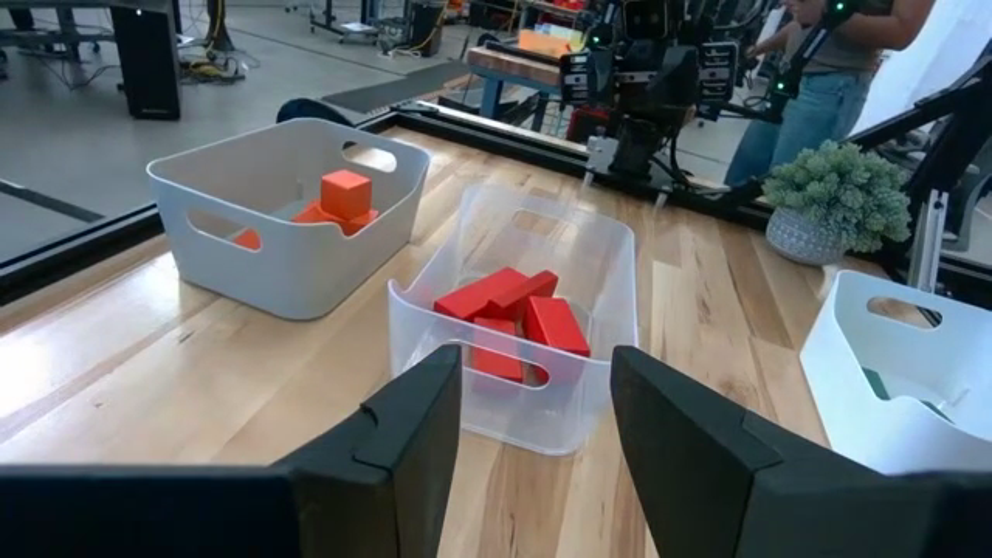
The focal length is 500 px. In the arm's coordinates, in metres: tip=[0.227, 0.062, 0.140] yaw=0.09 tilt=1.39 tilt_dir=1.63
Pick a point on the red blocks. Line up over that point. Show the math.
Red blocks: at (509, 310)
Going straight down, the gripper lands: below the picture
Offset right in the picture ≈ 0.022 m
Offset up in the picture ≈ 0.234 m
Picture right, in the arm's axes = (cos(yaw), sin(yaw)) = (cos(0.09), sin(0.09)) = (0.996, 0.090)
Picture up, in the arm's axes = (-sin(yaw), cos(yaw)) = (-0.090, 0.996)
Move = offset right × picture right + offset up × picture up = 0.022 × (0.996, 0.090) + 0.234 × (-0.090, 0.996) = (0.001, 0.235) m
Target = tip + move = (0.227, 0.062) + (0.001, 0.235) = (0.228, 0.297) m
Length of the move = √(0.001² + 0.235²) = 0.235 m
Lined up already (within 0.02 m)? 0.235 ≥ 0.02, so no
